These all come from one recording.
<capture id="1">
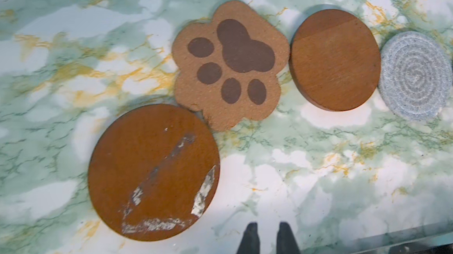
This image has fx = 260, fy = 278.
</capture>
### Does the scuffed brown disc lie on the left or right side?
left

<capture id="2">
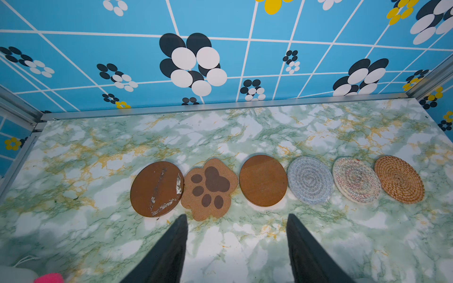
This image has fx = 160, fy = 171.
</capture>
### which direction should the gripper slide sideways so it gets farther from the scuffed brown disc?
right

